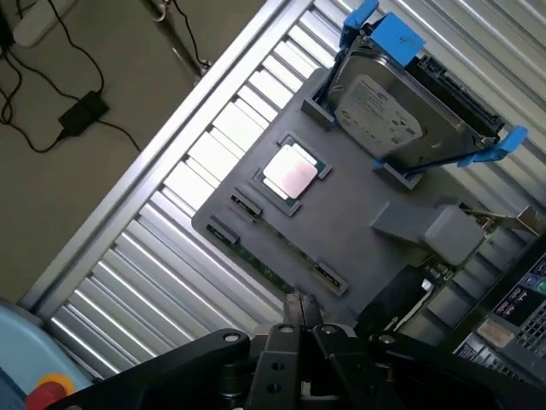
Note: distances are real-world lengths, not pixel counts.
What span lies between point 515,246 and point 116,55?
4.321 feet

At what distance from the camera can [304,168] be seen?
12.69 inches

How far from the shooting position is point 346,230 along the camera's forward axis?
13.29 inches

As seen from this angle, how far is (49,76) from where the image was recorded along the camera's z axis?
1208 mm

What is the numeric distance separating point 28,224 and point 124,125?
0.519 metres

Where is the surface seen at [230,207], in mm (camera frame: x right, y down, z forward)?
(-42, -2, 339)

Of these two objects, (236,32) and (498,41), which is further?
(236,32)

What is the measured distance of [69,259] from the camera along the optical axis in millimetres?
350

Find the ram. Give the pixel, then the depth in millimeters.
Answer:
(271, 254), 340 millimeters

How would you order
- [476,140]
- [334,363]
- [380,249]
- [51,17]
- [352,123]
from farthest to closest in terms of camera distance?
[51,17], [380,249], [352,123], [476,140], [334,363]

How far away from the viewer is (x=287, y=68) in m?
0.343

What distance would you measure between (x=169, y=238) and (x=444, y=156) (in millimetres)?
266

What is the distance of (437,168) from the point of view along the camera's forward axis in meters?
0.338

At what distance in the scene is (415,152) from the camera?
0.841ft

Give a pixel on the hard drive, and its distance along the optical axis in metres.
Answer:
[401, 110], 0.218 metres

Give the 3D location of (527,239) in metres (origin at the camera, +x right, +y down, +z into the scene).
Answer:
(0.264, 0.032, 0.344)

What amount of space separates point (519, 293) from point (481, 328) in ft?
0.160

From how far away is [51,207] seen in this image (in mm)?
1230

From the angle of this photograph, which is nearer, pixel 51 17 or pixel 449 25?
pixel 449 25

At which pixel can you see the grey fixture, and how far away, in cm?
(368,201), 33.6 cm
